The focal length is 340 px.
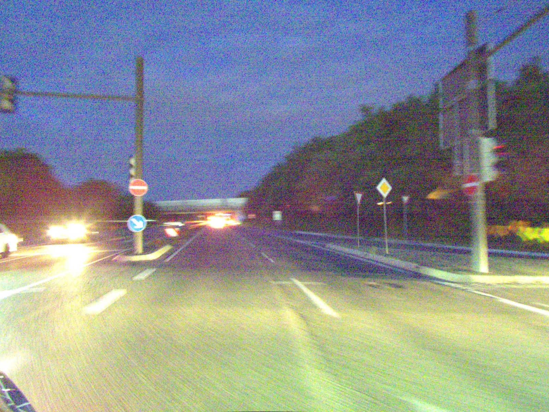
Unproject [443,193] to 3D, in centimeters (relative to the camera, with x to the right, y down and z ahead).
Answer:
(1265, -88, 2590)

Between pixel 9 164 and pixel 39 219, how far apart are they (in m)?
9.00

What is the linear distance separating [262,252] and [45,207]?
44.1 m

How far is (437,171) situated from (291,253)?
63.9 feet

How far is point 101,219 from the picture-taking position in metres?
70.2

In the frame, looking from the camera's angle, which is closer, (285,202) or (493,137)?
(493,137)

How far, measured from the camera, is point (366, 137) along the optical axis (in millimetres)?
39830

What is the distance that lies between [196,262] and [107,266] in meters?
2.81

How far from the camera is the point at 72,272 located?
30.9ft

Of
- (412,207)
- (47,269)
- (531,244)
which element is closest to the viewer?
(47,269)

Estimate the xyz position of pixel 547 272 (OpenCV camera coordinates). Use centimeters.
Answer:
(719, 171, 920)

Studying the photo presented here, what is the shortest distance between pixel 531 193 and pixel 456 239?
209 inches

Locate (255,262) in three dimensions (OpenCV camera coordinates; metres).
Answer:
(-0.65, 1.91, 11.82)

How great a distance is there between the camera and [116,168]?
1200cm

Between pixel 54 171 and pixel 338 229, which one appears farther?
pixel 54 171

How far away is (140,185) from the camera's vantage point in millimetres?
12264

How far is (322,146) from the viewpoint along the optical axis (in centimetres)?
7573

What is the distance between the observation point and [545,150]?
21.8m

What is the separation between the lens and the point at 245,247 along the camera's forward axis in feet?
62.1

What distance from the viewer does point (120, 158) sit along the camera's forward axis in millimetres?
12014

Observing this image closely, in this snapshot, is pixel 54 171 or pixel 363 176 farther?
pixel 54 171

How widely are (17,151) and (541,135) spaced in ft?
184

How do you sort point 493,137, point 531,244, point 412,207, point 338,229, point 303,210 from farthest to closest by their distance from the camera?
point 303,210
point 338,229
point 412,207
point 531,244
point 493,137
